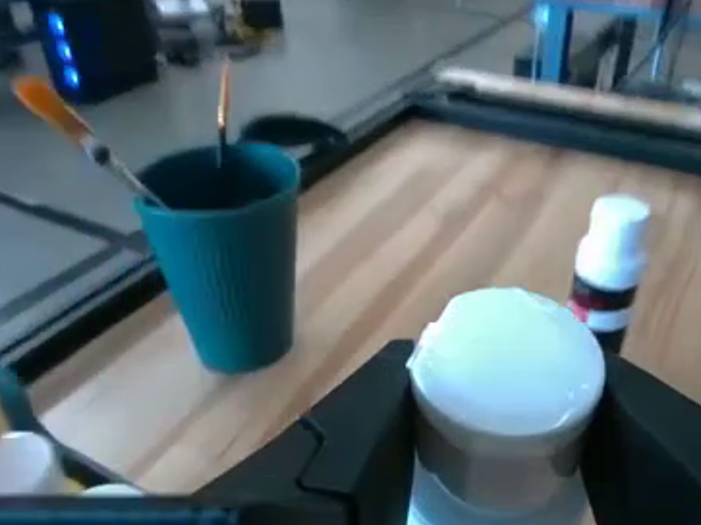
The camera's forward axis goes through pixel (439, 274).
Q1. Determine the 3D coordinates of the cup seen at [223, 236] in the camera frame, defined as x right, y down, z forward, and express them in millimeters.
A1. (-97, -17, 282)

